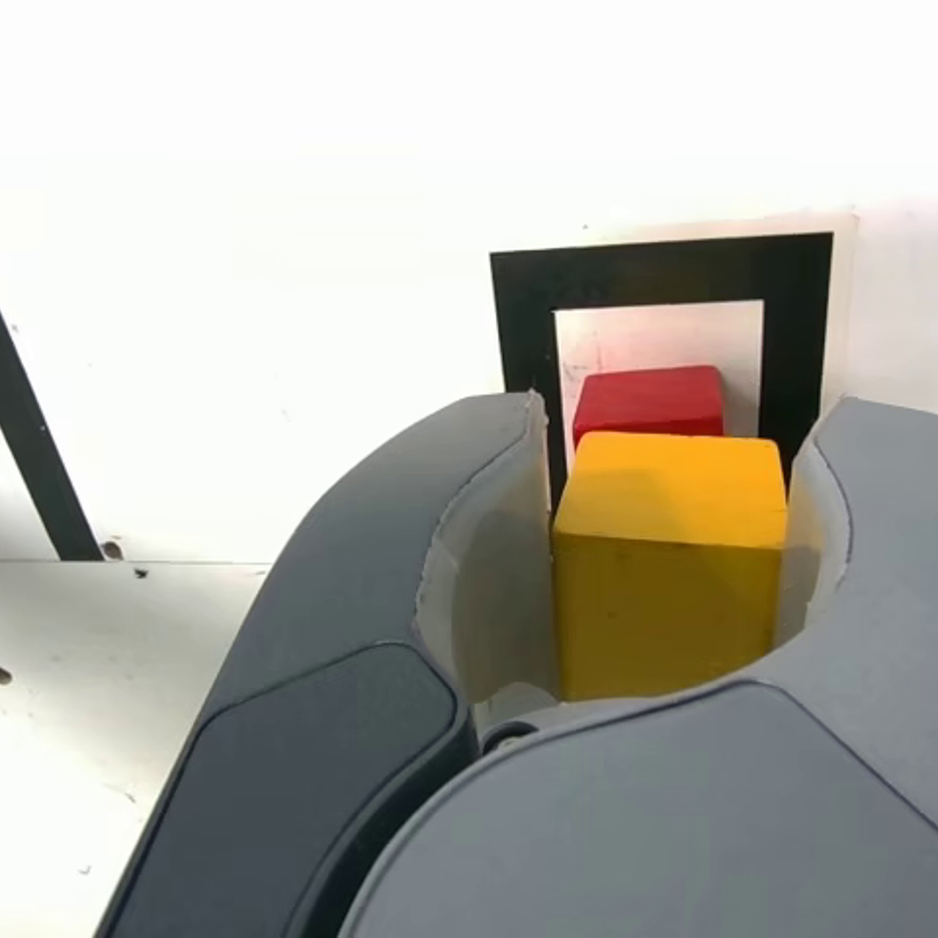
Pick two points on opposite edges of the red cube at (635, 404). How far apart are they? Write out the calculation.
Real span: about 4.0 cm
Endpoints: (577, 409), (721, 399)
Span in pixels = sqrt((721 - 577)^2 + (409 - 399)^2) = 144 px
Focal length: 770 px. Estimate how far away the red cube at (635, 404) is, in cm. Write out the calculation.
Depth = focal length * real span / span in pixels = 770 * 4.0 / 144 = 21.4 cm
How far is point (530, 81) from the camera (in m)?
0.204
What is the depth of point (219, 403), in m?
0.262
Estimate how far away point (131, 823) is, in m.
0.377
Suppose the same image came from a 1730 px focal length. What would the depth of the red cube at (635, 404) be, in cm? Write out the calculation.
Depth = focal length * real span / span in pixels = 1730 * 4.0 / 144 = 48.1 cm
